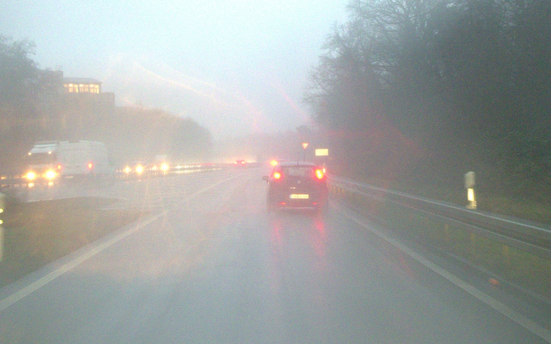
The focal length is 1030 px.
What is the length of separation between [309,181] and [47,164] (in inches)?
522

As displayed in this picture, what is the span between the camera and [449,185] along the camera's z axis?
49.1 feet

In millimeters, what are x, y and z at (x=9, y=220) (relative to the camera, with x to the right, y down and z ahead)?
(-3725, 668, 14349)

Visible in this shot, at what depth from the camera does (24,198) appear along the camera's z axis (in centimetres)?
1436

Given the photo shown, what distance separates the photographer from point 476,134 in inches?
591

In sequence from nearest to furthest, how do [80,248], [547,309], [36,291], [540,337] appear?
[540,337] → [547,309] → [36,291] → [80,248]

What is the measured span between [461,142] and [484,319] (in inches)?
103

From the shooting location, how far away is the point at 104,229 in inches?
868

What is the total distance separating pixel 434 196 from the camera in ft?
49.4

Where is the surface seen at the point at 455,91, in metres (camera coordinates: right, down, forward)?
(2.66, -1.18, 15.11)

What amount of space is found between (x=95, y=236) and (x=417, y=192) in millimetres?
7680

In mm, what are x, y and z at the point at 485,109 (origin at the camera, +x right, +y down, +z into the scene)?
(3058, -903, 14907)

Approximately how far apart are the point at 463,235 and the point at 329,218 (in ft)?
39.5

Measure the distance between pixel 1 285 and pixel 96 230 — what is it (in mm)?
9242

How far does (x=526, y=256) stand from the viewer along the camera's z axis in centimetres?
1515

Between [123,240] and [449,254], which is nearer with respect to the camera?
[449,254]

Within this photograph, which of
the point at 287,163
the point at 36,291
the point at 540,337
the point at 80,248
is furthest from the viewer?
the point at 287,163

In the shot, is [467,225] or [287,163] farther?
[287,163]

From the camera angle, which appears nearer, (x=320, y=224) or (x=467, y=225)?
(x=467, y=225)

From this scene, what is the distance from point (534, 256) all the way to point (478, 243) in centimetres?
81

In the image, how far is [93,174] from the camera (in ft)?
189

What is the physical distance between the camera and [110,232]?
21266 millimetres

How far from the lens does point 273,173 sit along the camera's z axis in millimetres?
27118
